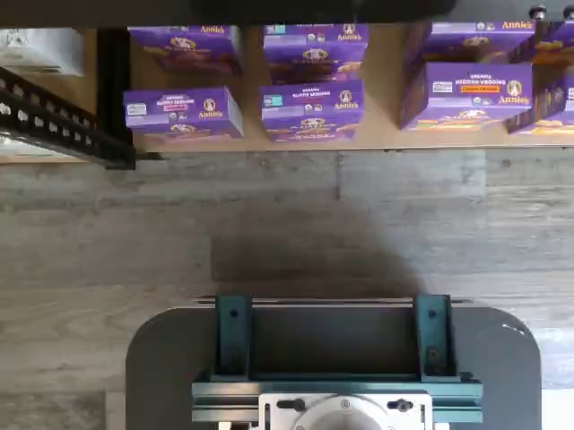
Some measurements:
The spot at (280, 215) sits 99 cm from the camera.
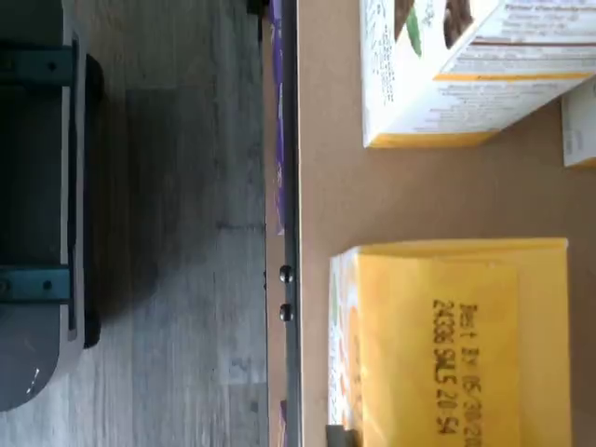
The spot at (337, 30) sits 26 cm from the camera.
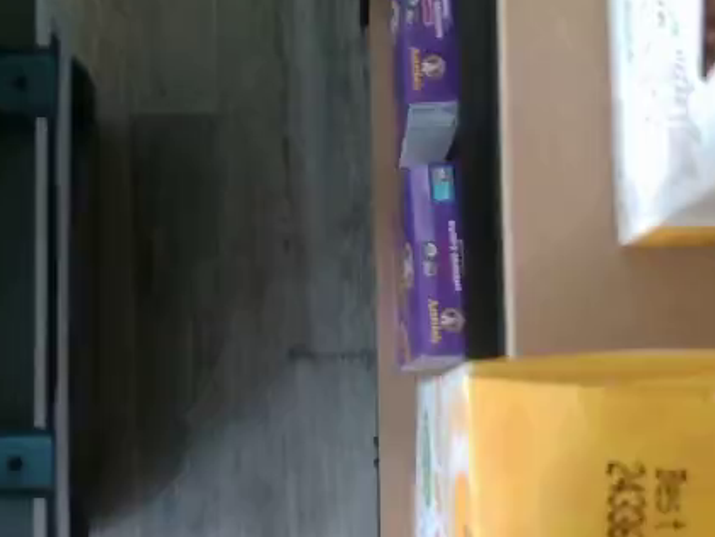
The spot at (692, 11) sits 21 cm from the camera.
